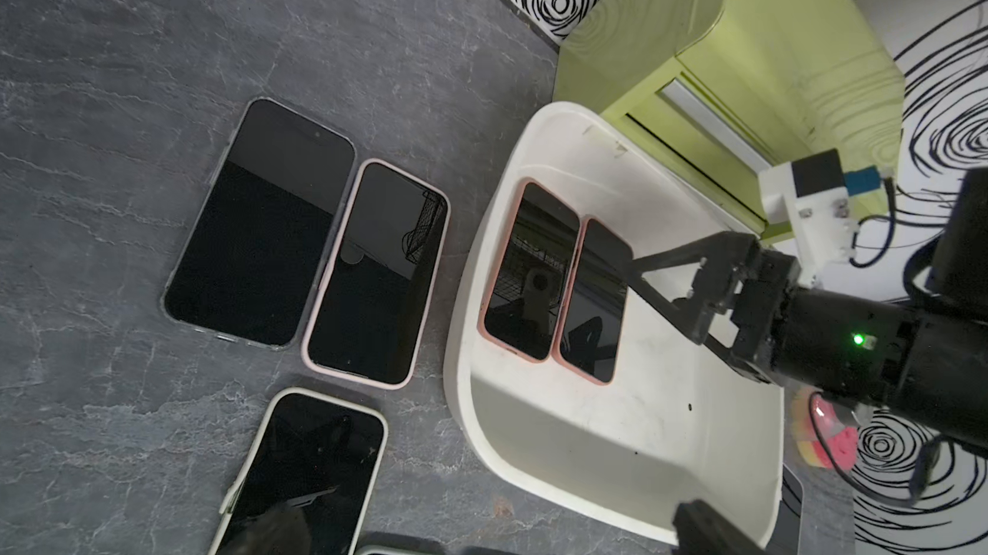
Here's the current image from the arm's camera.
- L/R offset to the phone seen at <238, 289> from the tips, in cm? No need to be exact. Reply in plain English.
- Around 15 centimeters to the left.
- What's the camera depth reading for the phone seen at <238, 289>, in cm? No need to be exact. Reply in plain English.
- Roughly 24 centimeters from the viewpoint.
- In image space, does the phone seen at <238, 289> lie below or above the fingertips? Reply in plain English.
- The phone seen at <238, 289> appears above the fingertips in the image.
